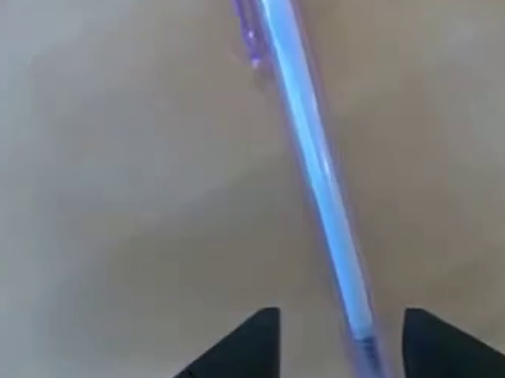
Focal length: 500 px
### How much further along its pointing direction must the tool tip go to reach the level of the translucent purple pen @ (309, 166)? I need it in centimeters. Reply in plain English.
Close to 2 cm.

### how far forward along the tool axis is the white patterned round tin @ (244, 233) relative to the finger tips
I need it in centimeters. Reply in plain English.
I don't see any white patterned round tin in this image.

